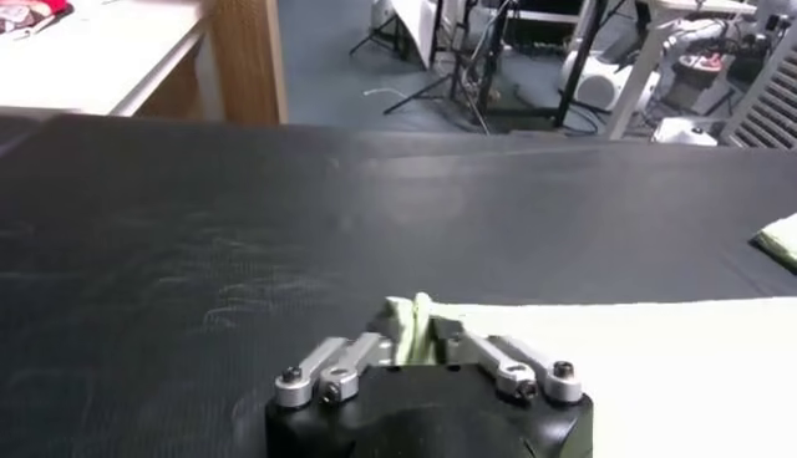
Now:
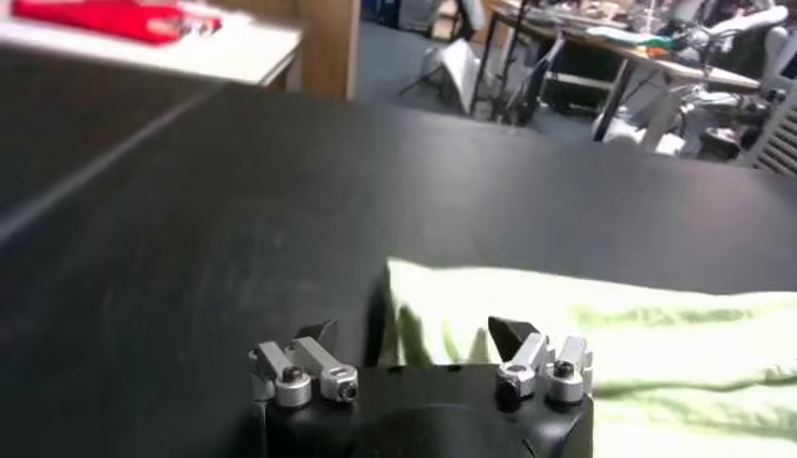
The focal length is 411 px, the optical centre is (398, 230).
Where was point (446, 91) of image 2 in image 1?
[402, 44]
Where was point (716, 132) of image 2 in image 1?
[689, 60]
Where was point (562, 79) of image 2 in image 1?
[524, 16]
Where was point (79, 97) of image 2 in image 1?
out of view
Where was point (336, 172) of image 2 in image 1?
[218, 320]
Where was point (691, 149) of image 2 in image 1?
[665, 82]
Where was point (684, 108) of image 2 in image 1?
[666, 43]
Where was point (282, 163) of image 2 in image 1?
[107, 320]
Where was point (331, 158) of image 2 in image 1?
[212, 281]
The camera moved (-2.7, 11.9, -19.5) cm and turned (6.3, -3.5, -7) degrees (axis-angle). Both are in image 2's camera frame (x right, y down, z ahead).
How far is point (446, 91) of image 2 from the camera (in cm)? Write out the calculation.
In image 1: (402, 44)
Lens distortion: small
Without the rotation = (402, 44) rotated by (-6.3, 3.5, 7) degrees = (446, 99)
Parallax in y = 99 - 91 = 8 px, too small to triangulate
Depth by eye: about 346.5 cm
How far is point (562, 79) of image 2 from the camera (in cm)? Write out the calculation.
In image 1: (524, 16)
Lens distortion: small
Without the rotation = (524, 16) rotated by (-6.3, 3.5, 7) degrees = (567, 84)
Parallax in x = 567 - 562 = 5 px, too small to triangulate
Depth by eye: about 372.2 cm
